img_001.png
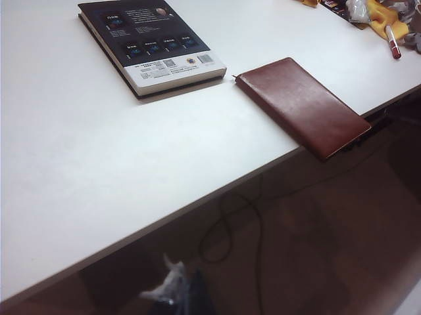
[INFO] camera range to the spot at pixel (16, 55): 0.468 meters
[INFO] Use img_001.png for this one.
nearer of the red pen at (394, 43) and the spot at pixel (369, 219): the red pen at (394, 43)
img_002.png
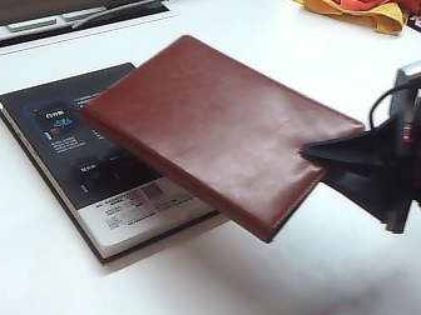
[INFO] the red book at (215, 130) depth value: 0.521 meters
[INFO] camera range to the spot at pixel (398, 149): 0.446 meters
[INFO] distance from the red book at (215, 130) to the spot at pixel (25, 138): 0.208 meters
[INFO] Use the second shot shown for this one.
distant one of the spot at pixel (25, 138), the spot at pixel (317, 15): the spot at pixel (317, 15)
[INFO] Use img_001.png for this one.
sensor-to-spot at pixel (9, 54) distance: 0.466 meters
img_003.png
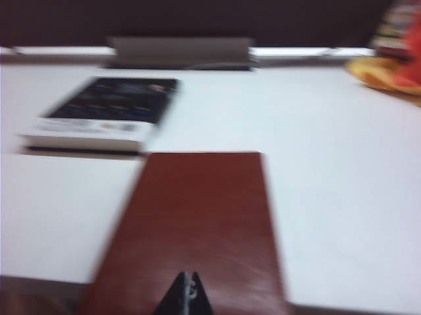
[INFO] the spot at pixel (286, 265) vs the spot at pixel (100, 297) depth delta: 0.042 meters
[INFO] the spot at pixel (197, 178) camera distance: 0.325 meters
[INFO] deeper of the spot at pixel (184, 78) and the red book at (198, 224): the spot at pixel (184, 78)
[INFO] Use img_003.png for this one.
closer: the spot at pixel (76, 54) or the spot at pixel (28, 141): the spot at pixel (28, 141)
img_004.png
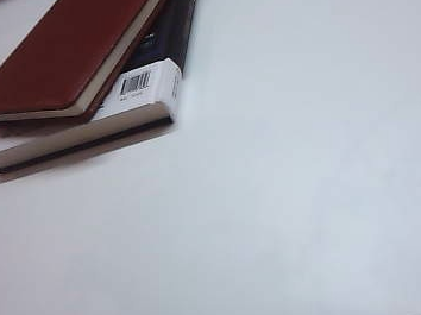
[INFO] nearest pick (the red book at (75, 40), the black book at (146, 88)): the black book
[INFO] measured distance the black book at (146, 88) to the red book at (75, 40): 0.107 meters
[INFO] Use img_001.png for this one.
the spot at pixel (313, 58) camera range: 0.686 meters
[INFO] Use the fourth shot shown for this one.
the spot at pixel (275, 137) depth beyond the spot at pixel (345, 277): 0.091 meters
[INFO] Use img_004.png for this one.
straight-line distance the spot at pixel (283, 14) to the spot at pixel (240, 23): 0.041 meters
